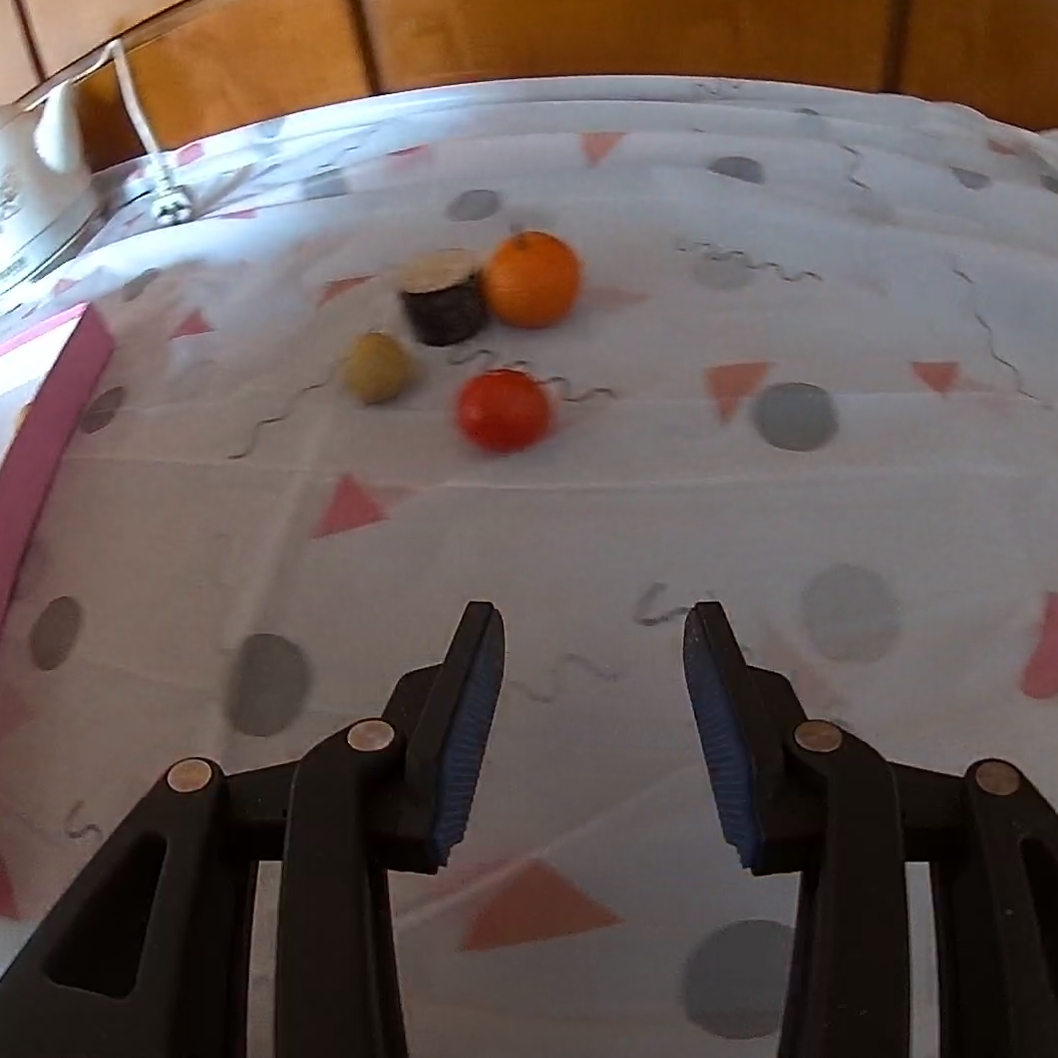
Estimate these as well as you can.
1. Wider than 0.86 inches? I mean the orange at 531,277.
yes
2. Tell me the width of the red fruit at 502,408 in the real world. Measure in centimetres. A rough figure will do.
3 centimetres
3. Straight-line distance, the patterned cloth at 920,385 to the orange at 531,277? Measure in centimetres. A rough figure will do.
15 centimetres
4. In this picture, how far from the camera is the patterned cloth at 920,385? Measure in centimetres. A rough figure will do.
21 centimetres
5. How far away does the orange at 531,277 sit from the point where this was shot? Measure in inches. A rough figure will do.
9 inches
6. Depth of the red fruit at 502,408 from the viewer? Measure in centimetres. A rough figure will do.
19 centimetres
